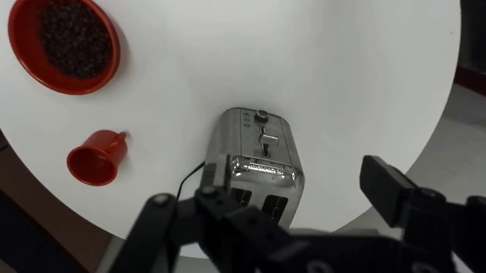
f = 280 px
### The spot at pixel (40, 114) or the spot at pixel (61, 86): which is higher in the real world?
The spot at pixel (61, 86) is higher.

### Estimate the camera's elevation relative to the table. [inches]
It's 20.7 inches up.

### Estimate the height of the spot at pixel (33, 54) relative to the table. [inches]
It's 0.6 inches up.

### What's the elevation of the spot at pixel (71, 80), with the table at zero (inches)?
Its height is 0.7 inches.

